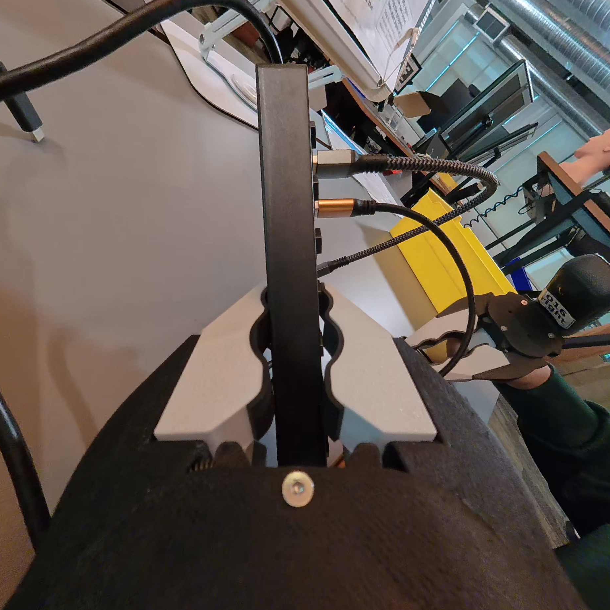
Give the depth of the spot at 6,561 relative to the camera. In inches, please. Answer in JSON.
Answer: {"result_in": 3.1}
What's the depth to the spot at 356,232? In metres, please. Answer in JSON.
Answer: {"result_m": 0.422}
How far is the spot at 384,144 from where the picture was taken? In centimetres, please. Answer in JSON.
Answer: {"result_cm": 256.3}
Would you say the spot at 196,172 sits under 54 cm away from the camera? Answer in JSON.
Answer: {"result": true}
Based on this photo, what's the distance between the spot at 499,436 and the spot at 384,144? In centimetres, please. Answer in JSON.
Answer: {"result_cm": 287.8}
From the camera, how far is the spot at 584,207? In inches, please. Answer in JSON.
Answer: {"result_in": 52.9}
